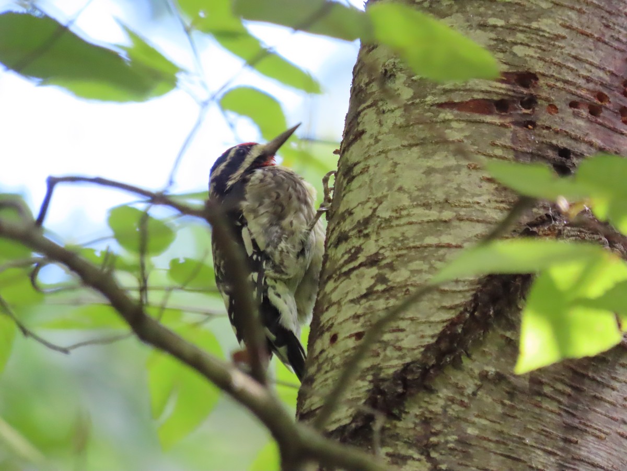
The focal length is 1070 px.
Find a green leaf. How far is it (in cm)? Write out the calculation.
Location: (517, 257)
Edge pixels: (436, 273), (601, 247)
Size in pixels = √((601 − 436)² + (273 − 247)²) = 167 px
Physical size ≈ 9.8 cm
Distance = focal length × physical size ÷ size in pixels = 1070 × 9.8 ÷ 167 = 62.8 cm
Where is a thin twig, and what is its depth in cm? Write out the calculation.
Location: (222, 242)
Edge pixels: (69, 176), (265, 339)
Size in pixels = √((265 − 69)² + (339 − 176)²) = 255 px
Physical size ≈ 15.8 cm
Distance = focal length × physical size ÷ size in pixels = 1070 × 15.8 ÷ 255 = 66.3 cm
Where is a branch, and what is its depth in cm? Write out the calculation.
Location: (394, 314)
Edge pixels: (313, 424), (523, 198)
Size in pixels = √((523 − 313)² + (424 − 198)²) = 309 px
Physical size ≈ 19.6 cm
Distance = focal length × physical size ÷ size in pixels = 1070 × 19.6 ÷ 309 = 67.9 cm
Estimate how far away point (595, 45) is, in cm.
100.7
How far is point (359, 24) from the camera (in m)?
0.676
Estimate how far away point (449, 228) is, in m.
0.947
